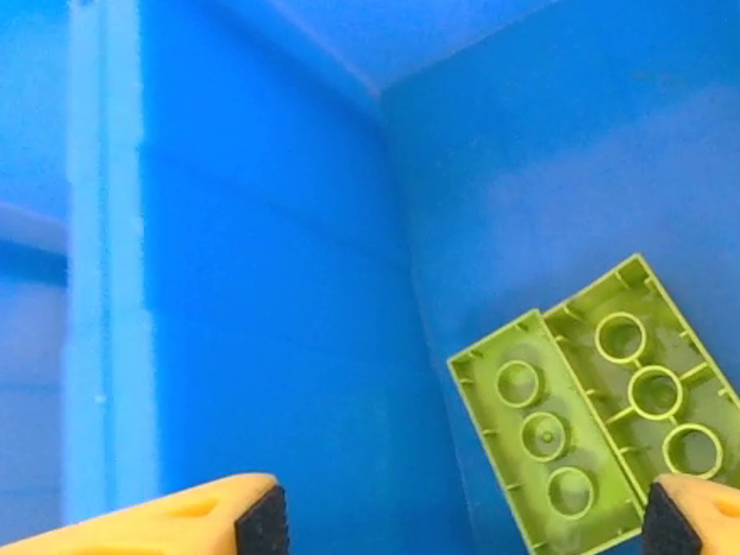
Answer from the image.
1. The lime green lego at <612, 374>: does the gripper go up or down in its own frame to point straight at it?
Down
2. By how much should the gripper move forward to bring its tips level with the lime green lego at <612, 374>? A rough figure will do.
Roughly 8 cm
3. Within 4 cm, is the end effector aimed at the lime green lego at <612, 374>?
No
